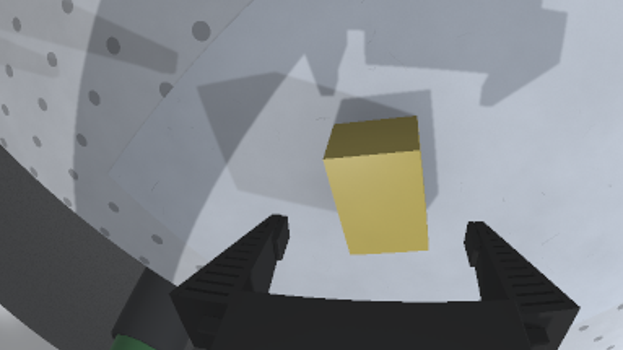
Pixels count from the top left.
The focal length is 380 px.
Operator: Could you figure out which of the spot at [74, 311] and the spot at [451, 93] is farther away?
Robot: the spot at [74, 311]
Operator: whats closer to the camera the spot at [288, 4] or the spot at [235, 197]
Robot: the spot at [288, 4]
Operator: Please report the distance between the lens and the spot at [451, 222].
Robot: 20.2 cm
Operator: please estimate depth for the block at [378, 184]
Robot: 15.9 cm
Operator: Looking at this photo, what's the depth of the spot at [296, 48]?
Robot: 16.0 cm
